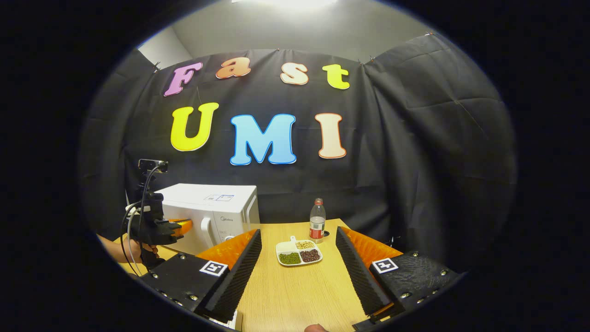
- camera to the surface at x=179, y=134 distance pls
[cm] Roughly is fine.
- 65 cm or so.
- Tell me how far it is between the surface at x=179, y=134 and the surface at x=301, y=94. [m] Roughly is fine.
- 0.78 m or so.
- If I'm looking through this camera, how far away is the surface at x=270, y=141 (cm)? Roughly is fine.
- Around 75 cm.
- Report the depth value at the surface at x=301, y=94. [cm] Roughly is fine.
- Maybe 77 cm.
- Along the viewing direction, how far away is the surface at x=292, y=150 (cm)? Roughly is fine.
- Approximately 76 cm.
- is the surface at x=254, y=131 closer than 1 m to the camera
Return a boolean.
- true
